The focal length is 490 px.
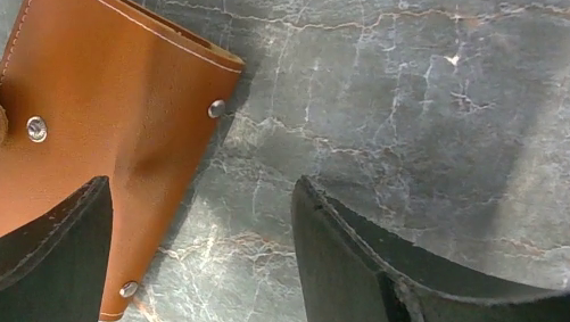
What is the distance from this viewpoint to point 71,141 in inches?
6.10

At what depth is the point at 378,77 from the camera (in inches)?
5.74

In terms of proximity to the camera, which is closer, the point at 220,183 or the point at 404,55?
the point at 404,55

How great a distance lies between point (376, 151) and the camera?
14.9 cm

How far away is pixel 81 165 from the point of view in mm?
156

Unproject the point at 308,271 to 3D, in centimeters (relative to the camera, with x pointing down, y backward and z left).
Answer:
(2.8, -12.9, -0.5)

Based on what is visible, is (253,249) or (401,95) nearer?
(401,95)

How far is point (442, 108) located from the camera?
14.2cm

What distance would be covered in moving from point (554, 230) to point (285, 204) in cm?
7.2

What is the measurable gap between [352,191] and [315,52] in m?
0.043

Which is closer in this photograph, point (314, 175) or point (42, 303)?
point (42, 303)

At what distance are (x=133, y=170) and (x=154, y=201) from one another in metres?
0.013

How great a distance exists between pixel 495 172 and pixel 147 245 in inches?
4.22

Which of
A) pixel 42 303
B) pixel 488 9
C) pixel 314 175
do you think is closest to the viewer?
pixel 42 303

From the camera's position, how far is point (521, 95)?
0.448 feet

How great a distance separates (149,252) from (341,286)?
0.087 m

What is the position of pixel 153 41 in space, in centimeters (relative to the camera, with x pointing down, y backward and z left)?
(-3.6, -14.2, 4.0)

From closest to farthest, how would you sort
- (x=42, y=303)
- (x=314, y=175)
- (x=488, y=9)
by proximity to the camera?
(x=42, y=303) < (x=488, y=9) < (x=314, y=175)

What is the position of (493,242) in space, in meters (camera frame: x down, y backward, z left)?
(0.022, -0.144, -0.055)

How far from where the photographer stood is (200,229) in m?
0.170

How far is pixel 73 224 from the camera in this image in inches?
3.91

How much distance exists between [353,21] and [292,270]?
79mm

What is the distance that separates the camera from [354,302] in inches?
3.59
